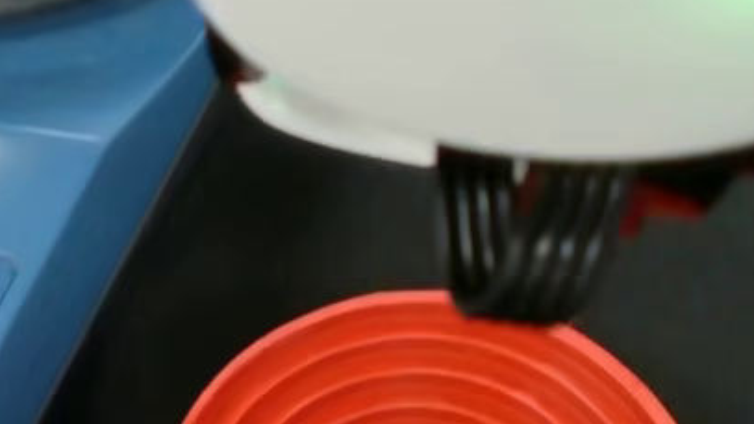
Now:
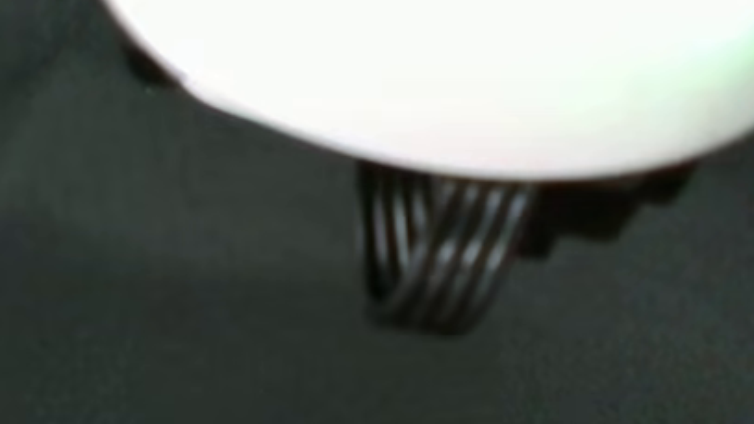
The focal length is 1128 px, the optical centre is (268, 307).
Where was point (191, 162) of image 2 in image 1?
out of view
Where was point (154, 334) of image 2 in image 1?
out of view
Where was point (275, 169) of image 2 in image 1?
out of view
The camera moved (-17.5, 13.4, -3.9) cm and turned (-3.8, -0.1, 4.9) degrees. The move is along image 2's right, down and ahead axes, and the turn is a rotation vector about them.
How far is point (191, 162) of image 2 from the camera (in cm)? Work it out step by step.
Match in image 1: out of view, so can't triangulate
Depth by eye ~ 27.8 cm
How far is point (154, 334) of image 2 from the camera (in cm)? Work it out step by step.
Match in image 1: out of view, so can't triangulate
Depth by eye ~ 25.9 cm
